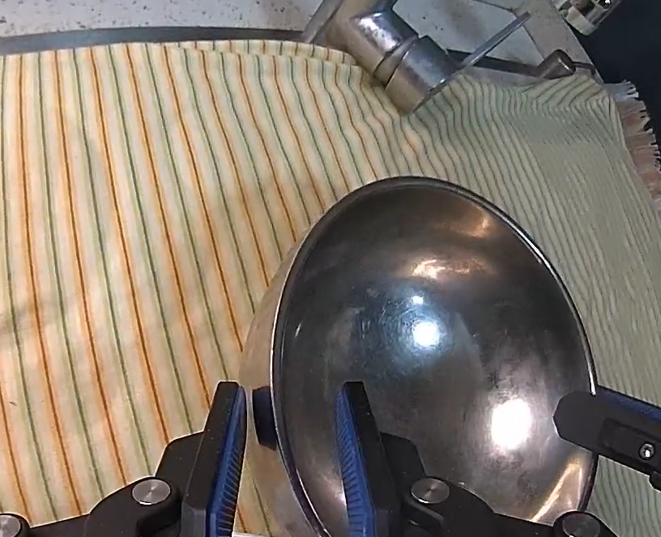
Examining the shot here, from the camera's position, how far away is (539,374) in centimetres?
19.2

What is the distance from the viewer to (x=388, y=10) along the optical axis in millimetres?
256

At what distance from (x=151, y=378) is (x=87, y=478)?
0.145ft

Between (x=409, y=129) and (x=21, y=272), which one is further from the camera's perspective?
(x=409, y=129)

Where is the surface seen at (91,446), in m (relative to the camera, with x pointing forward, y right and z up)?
(0.150, -0.082, -0.062)

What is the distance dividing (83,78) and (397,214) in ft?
0.521

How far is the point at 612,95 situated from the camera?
0.437 meters

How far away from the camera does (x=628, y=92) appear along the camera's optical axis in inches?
17.05

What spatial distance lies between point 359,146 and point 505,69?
0.878ft

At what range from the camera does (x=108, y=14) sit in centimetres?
25.8

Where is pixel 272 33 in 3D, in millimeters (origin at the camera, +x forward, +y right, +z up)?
(311, -37, 160)

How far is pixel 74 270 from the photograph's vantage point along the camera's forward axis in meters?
0.170

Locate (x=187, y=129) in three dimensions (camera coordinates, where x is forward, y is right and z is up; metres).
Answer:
(0.216, -0.065, 0.064)

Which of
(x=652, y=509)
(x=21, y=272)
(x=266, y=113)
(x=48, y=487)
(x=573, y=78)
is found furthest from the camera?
(x=573, y=78)

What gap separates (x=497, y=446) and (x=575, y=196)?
0.239 metres

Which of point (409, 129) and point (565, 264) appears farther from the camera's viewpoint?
point (565, 264)

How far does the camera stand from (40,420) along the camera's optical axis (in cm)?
14.5

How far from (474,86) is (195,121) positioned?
0.680 feet

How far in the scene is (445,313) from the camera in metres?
0.192

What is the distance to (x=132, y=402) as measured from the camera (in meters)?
0.163

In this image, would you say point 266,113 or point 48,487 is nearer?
point 48,487

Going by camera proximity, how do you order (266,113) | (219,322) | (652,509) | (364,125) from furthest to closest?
1. (652,509)
2. (364,125)
3. (266,113)
4. (219,322)

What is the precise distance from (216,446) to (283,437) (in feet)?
0.072
